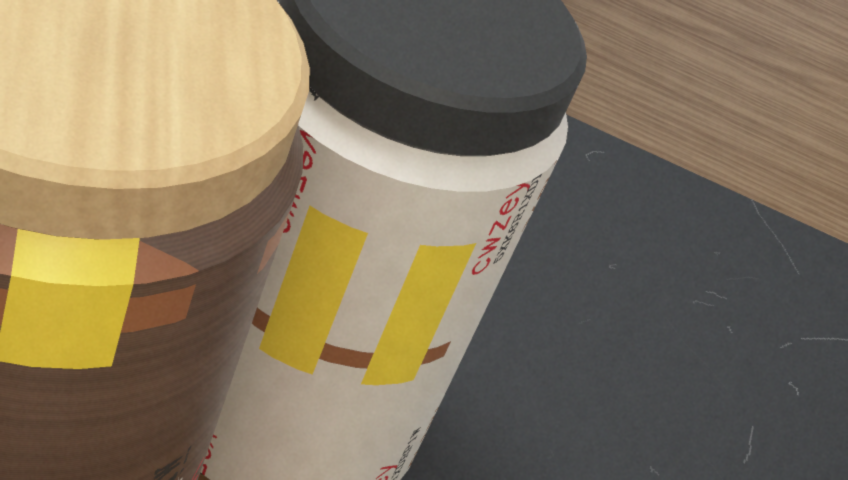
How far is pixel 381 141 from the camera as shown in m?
0.30

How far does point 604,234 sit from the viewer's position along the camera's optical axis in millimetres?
495

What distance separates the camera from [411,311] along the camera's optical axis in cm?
32.2

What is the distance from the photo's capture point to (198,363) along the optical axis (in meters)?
0.28

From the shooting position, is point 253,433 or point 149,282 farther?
point 253,433

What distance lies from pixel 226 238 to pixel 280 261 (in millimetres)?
58

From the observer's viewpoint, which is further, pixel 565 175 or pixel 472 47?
pixel 565 175

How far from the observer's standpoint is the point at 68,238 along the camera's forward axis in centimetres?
24.4

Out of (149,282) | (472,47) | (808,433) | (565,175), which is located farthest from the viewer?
(565,175)

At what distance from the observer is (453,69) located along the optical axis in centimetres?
29.4

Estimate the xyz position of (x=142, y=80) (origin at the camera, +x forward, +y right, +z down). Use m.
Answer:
(0.255, -0.047, -0.027)

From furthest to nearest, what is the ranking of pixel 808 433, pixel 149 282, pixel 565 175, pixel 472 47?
pixel 565 175
pixel 808 433
pixel 472 47
pixel 149 282

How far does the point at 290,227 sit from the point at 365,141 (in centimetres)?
2.8

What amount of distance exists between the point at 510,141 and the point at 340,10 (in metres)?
0.04

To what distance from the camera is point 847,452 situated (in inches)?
17.90

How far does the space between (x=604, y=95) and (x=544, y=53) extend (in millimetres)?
1403

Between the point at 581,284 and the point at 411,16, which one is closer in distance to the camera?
the point at 411,16

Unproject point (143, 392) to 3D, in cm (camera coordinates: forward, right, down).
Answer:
(27.1, -5.0, 2.7)

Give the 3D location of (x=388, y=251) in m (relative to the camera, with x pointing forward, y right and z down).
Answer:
(0.309, -0.007, 0.002)

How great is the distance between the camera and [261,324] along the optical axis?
0.33m

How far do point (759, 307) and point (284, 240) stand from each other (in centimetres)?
22.6

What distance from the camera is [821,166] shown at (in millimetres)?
1728

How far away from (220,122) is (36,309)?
4.3cm
